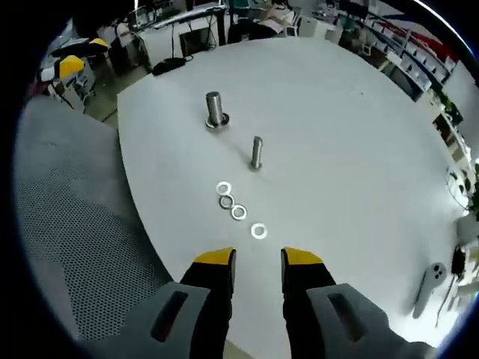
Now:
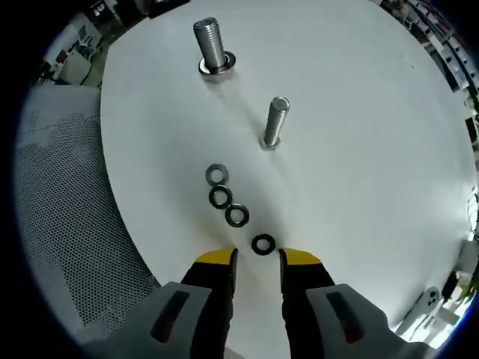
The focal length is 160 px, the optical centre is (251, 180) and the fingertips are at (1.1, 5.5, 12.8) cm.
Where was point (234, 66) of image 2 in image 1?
[228, 122]
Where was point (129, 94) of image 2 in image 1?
[150, 137]
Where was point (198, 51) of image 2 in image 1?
[206, 112]
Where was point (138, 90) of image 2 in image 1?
[158, 135]
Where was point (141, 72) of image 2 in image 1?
[159, 122]
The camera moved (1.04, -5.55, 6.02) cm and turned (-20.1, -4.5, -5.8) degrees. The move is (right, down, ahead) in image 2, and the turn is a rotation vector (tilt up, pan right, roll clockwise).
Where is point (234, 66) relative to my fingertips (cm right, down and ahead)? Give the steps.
Match in image 1: (228, 122)
Lens distortion: too large to triangulate
Depth: about 13.4 cm
Right of the camera: about -1.8 cm
Down from the camera: about -12.0 cm
From the fingertips = (right, down, depth) - fingertips = (-1.8, -12.0, 13.4) - (1.1, 5.5, 12.8) = (-2.9, -17.5, 0.6) cm
Between the fingers? no
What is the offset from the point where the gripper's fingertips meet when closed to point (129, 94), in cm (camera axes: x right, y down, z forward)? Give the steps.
Match in image 1: (150, 137)
Lens distortion: too large to triangulate
Depth: about 13.5 cm
Right of the camera: about -15.6 cm
Down from the camera: about -11.0 cm
From the fingertips = (right, down, depth) - fingertips = (-15.6, -11.0, 13.5) - (1.1, 5.5, 12.8) = (-16.7, -16.5, 0.7) cm
Between the fingers? no
